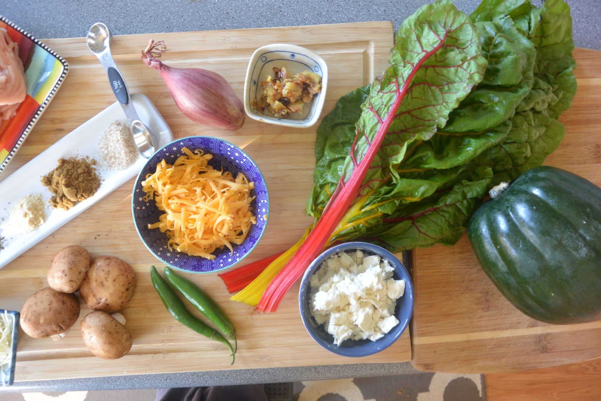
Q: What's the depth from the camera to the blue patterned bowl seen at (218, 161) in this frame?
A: 41.0 cm.
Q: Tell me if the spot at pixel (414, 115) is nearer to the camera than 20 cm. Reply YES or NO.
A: NO.
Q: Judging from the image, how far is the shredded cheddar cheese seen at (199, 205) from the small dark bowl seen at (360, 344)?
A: 18.6 cm.
